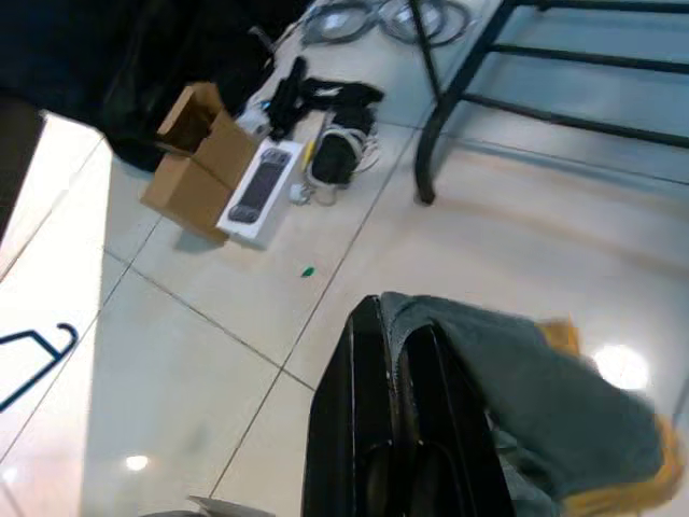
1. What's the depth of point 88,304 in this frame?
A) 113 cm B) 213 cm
A
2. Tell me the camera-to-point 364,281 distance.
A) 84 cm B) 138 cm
A
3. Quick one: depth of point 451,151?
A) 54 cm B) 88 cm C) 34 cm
B
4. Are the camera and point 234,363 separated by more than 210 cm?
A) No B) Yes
A
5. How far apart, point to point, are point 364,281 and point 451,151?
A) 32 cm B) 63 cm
A
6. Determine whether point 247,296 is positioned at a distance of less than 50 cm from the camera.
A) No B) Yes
A
